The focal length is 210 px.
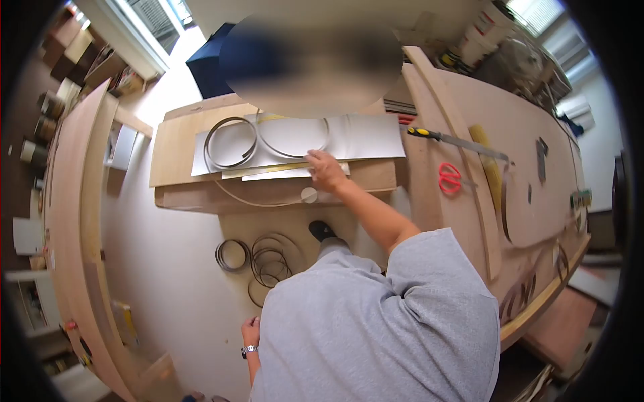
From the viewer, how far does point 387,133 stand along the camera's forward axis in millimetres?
711

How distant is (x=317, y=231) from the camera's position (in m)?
1.301

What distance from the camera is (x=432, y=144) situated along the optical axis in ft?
1.826

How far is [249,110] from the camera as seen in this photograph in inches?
27.34

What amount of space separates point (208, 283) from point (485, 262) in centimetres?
166.9

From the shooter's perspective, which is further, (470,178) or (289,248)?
(289,248)

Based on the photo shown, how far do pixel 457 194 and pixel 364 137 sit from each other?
37.8 centimetres

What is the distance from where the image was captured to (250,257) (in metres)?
1.296

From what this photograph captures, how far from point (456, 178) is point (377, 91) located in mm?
483

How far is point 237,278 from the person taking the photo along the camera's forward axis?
1295 millimetres

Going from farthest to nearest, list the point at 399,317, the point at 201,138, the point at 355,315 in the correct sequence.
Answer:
1. the point at 201,138
2. the point at 355,315
3. the point at 399,317

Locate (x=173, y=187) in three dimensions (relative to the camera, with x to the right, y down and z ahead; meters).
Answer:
(-0.552, -0.060, 0.673)

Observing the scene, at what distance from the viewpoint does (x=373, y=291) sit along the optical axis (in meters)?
0.303

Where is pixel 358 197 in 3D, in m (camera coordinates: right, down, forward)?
(0.100, -0.012, 0.465)

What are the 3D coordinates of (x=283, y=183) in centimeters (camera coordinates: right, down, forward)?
(-10.3, -6.4, 67.9)

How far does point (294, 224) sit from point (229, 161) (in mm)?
747

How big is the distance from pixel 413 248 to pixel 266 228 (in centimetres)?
112.1

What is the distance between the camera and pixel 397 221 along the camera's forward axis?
0.374m

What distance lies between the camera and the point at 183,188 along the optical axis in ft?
2.202

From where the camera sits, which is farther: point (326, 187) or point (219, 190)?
point (219, 190)

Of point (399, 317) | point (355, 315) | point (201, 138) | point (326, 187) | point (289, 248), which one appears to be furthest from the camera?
point (289, 248)

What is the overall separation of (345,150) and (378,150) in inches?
4.80

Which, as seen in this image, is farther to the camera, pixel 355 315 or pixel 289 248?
pixel 289 248
